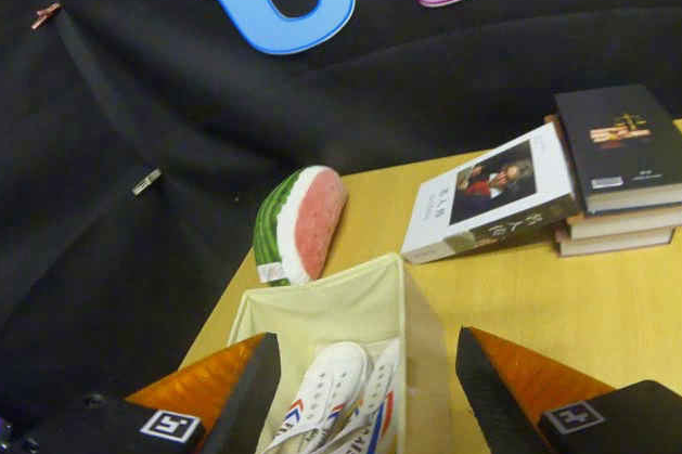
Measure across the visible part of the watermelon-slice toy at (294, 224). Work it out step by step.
Physical span: about 14.4 cm
Opposite edges: (258, 212), (333, 237)
Apparent span = sqrt((333 - 258)^2 + (237 - 212)^2) = 79 px
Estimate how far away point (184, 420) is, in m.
0.068
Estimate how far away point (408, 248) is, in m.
0.524
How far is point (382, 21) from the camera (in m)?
0.644
